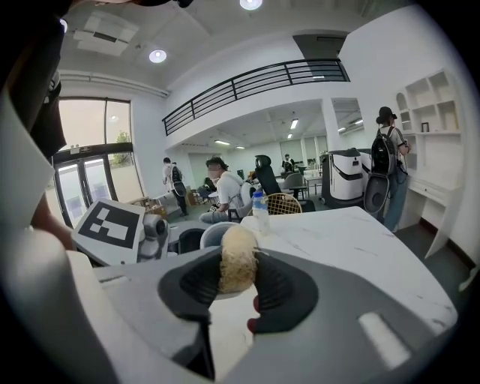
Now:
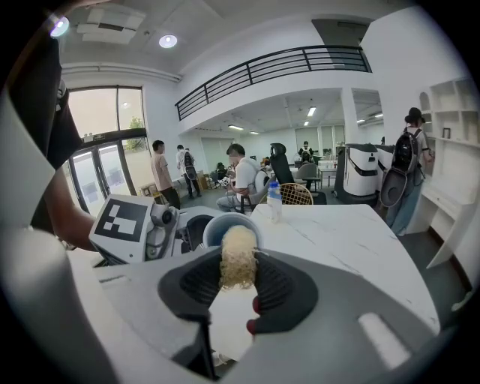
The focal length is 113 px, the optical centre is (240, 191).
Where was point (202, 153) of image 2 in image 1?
[189, 168]
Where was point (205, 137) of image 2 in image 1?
[192, 153]
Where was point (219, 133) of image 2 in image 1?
[206, 148]
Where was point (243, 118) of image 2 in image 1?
[229, 133]
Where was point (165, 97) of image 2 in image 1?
[152, 112]
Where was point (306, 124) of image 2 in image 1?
[289, 136]
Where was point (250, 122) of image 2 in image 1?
[236, 137]
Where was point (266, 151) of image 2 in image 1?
[252, 164]
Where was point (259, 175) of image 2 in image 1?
[245, 187]
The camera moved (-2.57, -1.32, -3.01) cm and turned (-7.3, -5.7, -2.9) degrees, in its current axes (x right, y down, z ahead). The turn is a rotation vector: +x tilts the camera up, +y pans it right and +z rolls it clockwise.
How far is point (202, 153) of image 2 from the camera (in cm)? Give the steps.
Match in image 1: (189, 168)
Lens distortion: small
Without the rotation = (189, 168) rotated by (7.3, 5.7, 2.9) degrees = (202, 151)
Shift in y = 151 - 153 = -2 px, too small to triangulate
Depth by eye: about 482.7 cm
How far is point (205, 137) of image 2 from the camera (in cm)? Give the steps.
Match in image 1: (192, 153)
Lens distortion: small
Without the rotation = (192, 153) rotated by (7.3, 5.7, 2.9) degrees = (205, 136)
Shift in y = 136 - 137 = -1 px, too small to triangulate
Depth by eye: about 494.8 cm
